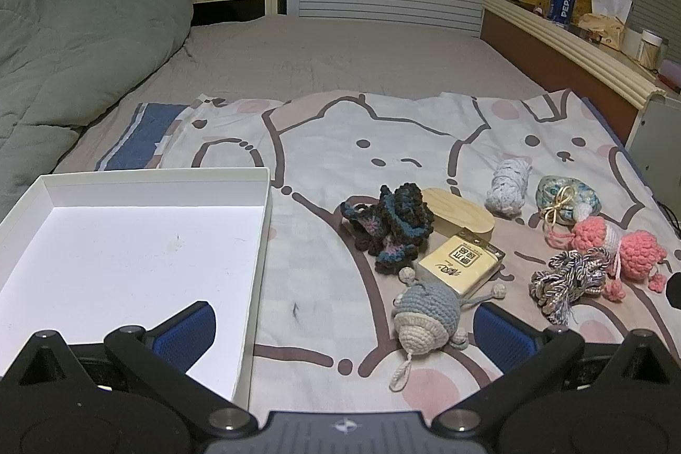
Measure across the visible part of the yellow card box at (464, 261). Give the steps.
Actual span ≈ 5.3 cm
Endpoints: (441, 244), (488, 278)
Apparent span = √((488 − 441)² + (278 − 244)²) = 58 px
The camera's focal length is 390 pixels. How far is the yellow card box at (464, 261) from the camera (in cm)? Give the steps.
Depth = focal length × actual span / apparent span = 390 × 5.3 / 58 = 35.6 cm
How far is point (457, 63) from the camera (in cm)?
82.7
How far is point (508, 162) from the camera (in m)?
0.438
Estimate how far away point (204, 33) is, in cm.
95.2
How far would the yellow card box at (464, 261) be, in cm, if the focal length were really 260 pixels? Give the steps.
Depth = focal length × actual span / apparent span = 260 × 5.3 / 58 = 23.8 cm
